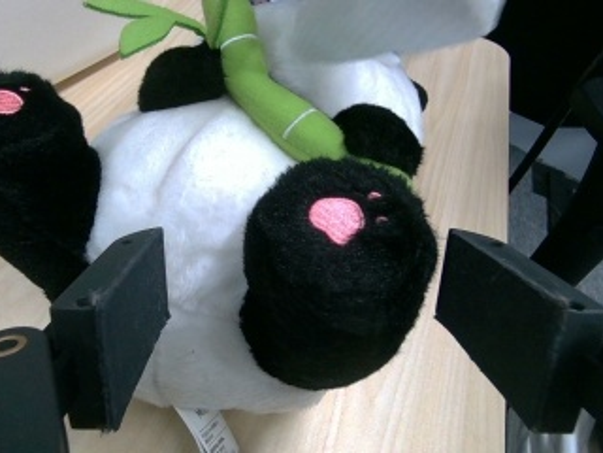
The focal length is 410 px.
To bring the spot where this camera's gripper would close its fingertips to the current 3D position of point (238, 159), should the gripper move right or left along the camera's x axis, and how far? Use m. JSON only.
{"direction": "left", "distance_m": 0.020}

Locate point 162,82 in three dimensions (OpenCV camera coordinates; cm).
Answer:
(-5.1, -5.3, 14.7)

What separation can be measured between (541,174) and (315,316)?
1598 mm

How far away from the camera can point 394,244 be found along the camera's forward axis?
3.63 inches

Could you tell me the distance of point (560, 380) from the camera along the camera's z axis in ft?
0.241

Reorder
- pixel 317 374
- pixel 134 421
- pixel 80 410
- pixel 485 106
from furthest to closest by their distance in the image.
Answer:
1. pixel 485 106
2. pixel 134 421
3. pixel 317 374
4. pixel 80 410

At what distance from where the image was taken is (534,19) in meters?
1.064

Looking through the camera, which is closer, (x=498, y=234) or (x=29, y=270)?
(x=29, y=270)

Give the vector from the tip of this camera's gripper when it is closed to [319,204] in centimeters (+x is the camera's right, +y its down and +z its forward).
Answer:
(0.4, -1.3, -1.6)

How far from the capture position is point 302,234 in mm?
93

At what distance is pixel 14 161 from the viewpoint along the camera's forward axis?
4.25 inches

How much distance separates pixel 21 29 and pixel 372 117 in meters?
0.216

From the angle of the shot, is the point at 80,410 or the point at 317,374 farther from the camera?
the point at 317,374

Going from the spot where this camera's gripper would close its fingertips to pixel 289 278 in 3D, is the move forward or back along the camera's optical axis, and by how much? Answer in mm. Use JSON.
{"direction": "back", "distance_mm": 23}

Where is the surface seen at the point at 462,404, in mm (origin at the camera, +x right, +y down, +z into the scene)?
(81, 90, 213)

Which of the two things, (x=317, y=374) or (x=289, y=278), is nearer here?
(x=289, y=278)

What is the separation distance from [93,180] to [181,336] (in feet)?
0.196

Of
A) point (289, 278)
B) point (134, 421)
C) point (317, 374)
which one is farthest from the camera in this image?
point (134, 421)

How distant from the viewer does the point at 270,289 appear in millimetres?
97

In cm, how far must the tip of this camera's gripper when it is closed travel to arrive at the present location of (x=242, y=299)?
2.3

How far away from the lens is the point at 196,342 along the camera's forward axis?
0.116 metres

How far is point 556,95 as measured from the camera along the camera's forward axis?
45.93 inches

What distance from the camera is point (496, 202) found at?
0.313 m

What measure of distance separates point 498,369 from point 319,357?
0.039 meters

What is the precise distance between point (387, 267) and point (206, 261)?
5.6cm

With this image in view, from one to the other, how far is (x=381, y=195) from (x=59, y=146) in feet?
0.310

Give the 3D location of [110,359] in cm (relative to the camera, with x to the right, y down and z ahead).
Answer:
(-3.2, 2.2, 6.5)
